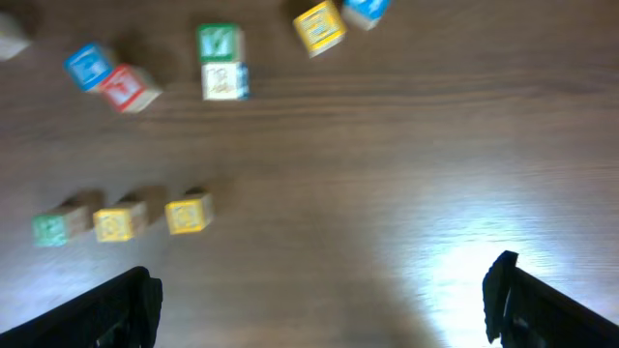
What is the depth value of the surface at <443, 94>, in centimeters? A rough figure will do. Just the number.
30
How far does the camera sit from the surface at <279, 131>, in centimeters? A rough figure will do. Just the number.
31
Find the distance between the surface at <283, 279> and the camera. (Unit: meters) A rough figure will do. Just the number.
0.34
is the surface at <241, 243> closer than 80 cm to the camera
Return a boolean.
true
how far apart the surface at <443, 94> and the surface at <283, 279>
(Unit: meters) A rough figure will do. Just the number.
0.25
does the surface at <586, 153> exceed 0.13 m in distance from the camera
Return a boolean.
true
